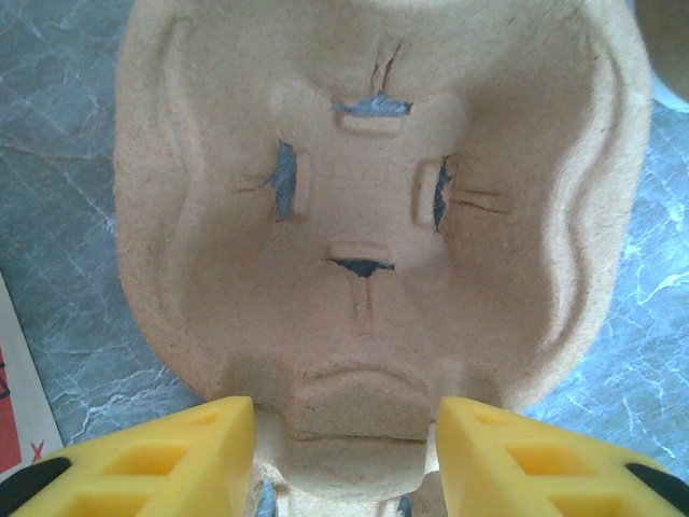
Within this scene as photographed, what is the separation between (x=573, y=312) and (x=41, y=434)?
0.531ft

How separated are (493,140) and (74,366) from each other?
141mm

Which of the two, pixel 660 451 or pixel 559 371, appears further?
pixel 660 451

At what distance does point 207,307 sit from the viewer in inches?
3.75

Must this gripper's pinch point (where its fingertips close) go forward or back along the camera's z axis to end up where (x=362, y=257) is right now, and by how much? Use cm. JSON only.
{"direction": "forward", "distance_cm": 2.9}

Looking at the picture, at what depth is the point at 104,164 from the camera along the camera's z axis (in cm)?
12.3

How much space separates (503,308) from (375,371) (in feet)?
0.12

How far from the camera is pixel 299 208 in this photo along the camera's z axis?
121 mm

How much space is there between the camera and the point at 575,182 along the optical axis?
0.09 meters

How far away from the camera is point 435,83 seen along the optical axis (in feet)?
0.36

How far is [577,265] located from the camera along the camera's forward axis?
88 mm

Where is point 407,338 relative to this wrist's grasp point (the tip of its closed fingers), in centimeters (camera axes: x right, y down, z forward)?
(1.5, -1.6, 0.4)

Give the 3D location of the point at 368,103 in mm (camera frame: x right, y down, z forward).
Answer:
(8, -42, 115)

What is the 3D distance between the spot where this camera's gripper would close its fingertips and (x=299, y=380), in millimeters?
15

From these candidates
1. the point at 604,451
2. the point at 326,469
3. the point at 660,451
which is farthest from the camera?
the point at 660,451

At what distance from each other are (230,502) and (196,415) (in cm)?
1.7

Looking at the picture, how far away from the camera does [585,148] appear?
86 millimetres

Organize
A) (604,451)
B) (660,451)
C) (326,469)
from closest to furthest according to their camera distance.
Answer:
(604,451) → (326,469) → (660,451)

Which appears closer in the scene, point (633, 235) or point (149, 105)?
point (149, 105)

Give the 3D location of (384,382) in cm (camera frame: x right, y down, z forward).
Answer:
(0.9, 2.5, 8.7)

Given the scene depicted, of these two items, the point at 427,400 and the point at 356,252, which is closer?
the point at 427,400

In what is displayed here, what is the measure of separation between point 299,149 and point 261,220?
0.02 meters

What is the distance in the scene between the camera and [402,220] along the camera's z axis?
12.3 centimetres

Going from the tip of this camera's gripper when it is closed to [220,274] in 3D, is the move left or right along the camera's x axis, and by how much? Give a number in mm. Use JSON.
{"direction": "left", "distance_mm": 30}

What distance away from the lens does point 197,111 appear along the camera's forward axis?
86mm

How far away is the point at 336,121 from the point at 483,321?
6.5cm

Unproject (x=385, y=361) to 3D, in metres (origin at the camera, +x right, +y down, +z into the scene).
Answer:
(0.010, 0.022, 0.090)
